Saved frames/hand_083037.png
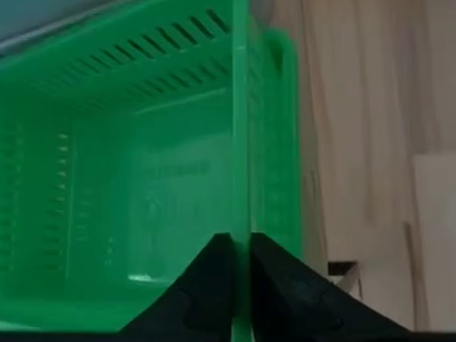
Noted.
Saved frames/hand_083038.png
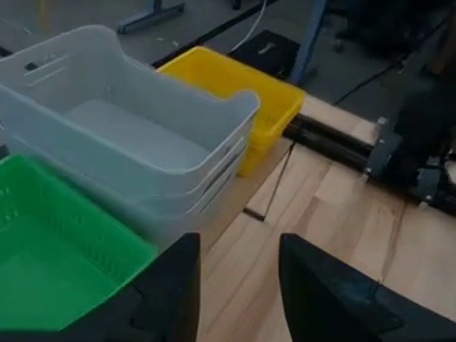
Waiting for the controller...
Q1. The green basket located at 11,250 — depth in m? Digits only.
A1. 0.324

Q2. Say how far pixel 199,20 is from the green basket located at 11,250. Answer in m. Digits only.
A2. 3.321

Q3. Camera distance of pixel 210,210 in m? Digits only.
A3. 0.363

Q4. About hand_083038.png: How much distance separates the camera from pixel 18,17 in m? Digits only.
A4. 2.843

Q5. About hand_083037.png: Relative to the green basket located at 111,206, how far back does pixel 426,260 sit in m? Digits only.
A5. 0.096

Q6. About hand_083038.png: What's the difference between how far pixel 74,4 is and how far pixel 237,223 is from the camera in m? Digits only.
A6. 2.541

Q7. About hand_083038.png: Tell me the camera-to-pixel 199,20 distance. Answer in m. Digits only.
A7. 3.381

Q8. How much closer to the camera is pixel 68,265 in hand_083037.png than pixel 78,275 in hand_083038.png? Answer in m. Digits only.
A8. 0.110

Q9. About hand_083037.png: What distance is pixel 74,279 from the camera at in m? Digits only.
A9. 0.208

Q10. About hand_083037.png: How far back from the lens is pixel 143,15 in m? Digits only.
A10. 0.147

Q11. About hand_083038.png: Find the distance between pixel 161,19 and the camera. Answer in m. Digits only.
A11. 3.256

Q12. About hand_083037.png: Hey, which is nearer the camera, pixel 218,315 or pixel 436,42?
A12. pixel 218,315

